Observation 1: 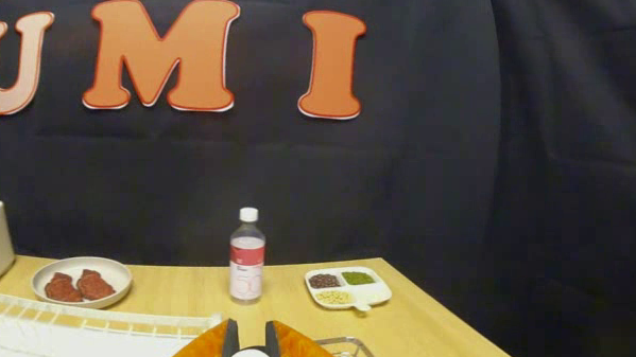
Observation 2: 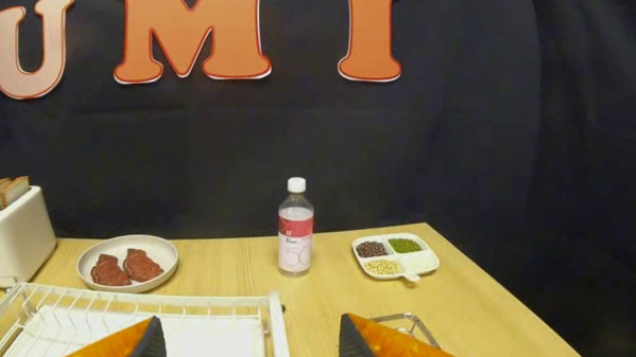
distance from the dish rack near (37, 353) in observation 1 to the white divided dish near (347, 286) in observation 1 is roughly twenty-one inches
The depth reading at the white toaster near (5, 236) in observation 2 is sixteen inches.
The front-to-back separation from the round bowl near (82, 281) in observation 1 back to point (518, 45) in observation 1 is thirteen inches.
